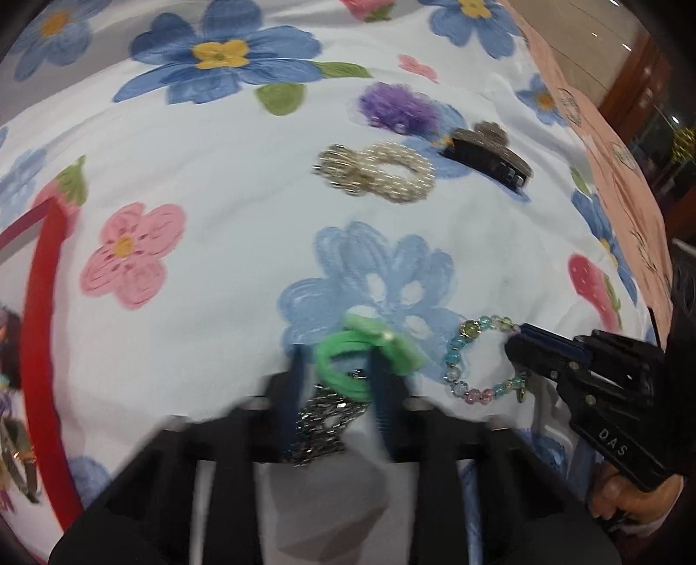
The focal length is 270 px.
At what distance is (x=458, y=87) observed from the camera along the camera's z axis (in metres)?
0.353

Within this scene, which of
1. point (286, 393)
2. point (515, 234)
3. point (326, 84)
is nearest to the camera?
point (286, 393)

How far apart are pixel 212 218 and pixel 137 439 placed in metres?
0.133

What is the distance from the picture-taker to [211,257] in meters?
0.137

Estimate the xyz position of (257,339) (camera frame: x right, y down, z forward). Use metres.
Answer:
(-0.038, 0.026, 0.124)

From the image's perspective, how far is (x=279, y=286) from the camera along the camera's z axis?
0.136 m

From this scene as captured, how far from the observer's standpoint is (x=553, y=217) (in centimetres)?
21.7

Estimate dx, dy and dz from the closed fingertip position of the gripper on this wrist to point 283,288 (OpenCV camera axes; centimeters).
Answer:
(-2.7, -3.4, 0.6)

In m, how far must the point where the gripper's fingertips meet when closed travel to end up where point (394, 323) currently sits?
0.036

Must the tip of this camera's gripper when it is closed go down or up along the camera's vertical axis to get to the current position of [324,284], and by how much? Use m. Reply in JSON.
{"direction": "up", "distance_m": 0.035}

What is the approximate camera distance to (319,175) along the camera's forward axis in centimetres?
17.2

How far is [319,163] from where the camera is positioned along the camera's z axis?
177mm

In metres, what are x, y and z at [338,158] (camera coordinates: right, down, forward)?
(0.002, -0.093, 0.180)

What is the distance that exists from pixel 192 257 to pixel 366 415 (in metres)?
0.124

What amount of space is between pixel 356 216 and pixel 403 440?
0.422 ft

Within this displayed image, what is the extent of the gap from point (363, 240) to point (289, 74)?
0.250 metres

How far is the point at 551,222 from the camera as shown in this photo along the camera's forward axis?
0.212 metres

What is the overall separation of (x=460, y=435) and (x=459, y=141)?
237 mm

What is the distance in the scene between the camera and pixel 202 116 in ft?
0.600

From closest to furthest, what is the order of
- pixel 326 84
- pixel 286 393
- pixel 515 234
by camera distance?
1. pixel 286 393
2. pixel 515 234
3. pixel 326 84

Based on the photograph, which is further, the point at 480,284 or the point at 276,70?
the point at 276,70

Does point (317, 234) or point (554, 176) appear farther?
point (554, 176)

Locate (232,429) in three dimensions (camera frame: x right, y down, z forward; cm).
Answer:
(-3.1, 4.3, 6.8)

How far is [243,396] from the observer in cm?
11.2

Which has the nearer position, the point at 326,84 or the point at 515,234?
the point at 515,234

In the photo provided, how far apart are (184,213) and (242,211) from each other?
39 mm

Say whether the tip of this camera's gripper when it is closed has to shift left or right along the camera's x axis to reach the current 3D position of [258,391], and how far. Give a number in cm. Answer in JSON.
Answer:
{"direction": "left", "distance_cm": 3.5}
